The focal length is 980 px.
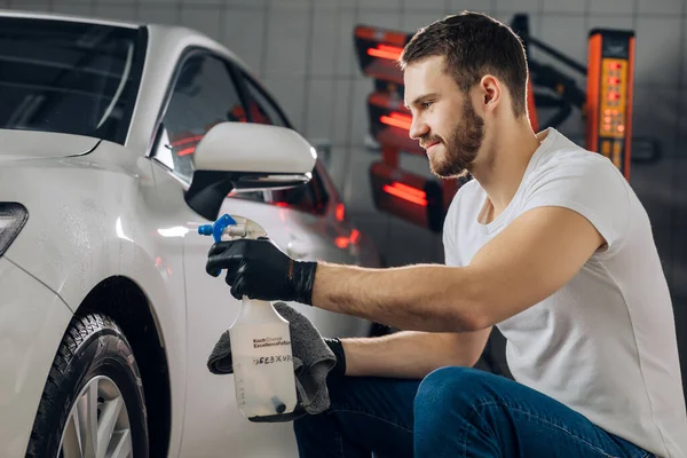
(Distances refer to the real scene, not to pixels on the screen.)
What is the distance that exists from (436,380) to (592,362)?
0.29 metres

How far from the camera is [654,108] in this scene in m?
7.86

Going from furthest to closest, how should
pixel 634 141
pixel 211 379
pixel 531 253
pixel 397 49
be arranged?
pixel 634 141 > pixel 397 49 > pixel 211 379 > pixel 531 253

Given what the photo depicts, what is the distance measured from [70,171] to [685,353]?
258 inches

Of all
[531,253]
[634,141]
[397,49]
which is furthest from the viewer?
[634,141]

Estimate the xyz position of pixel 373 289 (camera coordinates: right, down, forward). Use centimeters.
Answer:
(5, 10, 157)

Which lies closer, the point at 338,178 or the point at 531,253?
the point at 531,253

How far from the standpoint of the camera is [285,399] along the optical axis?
5.48 feet

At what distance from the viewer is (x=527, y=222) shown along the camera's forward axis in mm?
1580

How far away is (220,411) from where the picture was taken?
2035 mm

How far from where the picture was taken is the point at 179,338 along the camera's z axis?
1.84m

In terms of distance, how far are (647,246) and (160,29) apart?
1.20 m

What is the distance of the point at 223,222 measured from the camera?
5.41 ft

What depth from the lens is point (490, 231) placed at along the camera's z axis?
1.85 m

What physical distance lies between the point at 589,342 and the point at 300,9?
6.65 meters

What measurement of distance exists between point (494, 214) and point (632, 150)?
20.2ft

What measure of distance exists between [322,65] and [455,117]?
633 centimetres

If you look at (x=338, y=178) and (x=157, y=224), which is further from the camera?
(x=338, y=178)

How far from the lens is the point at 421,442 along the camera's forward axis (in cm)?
160

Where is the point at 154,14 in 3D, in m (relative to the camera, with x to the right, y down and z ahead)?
(-1.57, -1.77, 8.12)

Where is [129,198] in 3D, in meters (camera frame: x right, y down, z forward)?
(-0.37, -0.05, 1.72)

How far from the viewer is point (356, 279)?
157cm

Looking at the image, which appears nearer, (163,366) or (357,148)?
(163,366)
